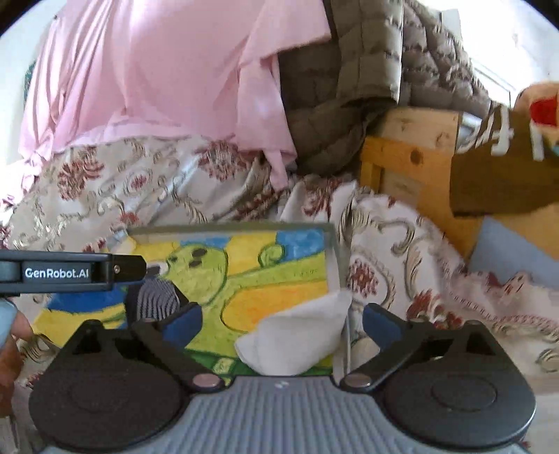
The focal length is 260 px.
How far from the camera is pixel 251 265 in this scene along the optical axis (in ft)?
1.108

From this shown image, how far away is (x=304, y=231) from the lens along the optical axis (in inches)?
14.39

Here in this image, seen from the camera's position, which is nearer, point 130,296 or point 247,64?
point 130,296

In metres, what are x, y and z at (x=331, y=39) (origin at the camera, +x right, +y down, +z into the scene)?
(0.109, -0.461, 0.449)

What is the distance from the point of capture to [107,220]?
402 millimetres

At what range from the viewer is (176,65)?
2.240ft

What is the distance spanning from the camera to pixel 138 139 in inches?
20.95

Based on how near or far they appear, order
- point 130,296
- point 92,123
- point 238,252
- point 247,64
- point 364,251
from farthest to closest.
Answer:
1. point 92,123
2. point 247,64
3. point 238,252
4. point 364,251
5. point 130,296

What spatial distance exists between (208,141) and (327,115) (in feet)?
0.908

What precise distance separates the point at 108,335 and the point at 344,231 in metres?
0.293

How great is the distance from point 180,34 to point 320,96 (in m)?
0.609

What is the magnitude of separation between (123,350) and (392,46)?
21.47 inches

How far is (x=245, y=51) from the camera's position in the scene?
0.536 m

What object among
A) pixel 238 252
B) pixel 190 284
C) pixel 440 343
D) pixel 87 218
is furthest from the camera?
pixel 87 218

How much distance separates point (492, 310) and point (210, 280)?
32.9cm

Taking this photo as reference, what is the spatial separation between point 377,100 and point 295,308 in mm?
391

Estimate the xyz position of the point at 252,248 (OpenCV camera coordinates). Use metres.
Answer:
(-0.042, 0.009, 0.361)

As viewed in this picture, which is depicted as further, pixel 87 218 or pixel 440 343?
pixel 87 218

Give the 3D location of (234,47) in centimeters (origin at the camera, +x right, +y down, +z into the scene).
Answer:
(-16.6, -67.2, 70.0)

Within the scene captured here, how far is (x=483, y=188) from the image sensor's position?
0.226 m

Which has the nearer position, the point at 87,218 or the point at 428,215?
the point at 428,215

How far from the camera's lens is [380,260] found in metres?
0.267

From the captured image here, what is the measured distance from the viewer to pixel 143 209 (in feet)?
1.403
